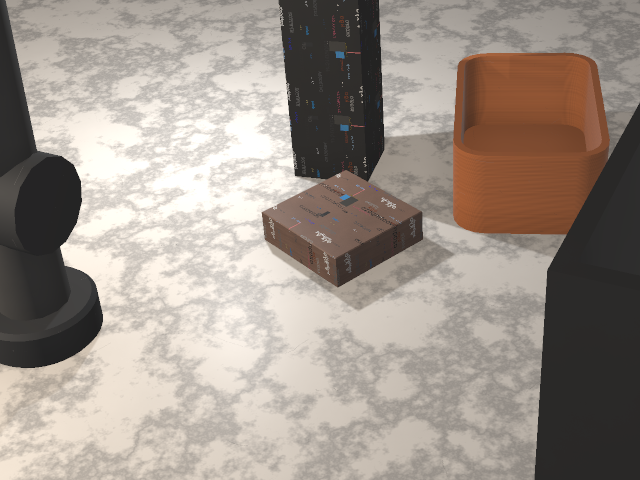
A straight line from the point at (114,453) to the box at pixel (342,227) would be 28.7 cm long.
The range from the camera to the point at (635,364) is 58.8 cm.
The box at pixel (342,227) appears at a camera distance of 96.4 cm.
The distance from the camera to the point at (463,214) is 99.7 cm.
